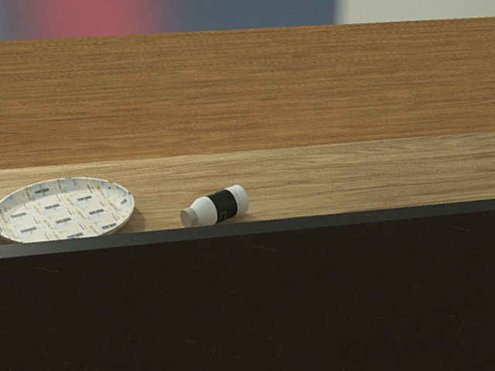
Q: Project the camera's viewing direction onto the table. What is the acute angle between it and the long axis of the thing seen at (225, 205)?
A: roughly 51°
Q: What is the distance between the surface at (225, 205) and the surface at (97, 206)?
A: roughly 21.9 cm
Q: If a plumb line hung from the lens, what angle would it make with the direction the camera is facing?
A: roughly 63°
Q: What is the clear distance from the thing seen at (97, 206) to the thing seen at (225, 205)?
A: roughly 7.7 cm
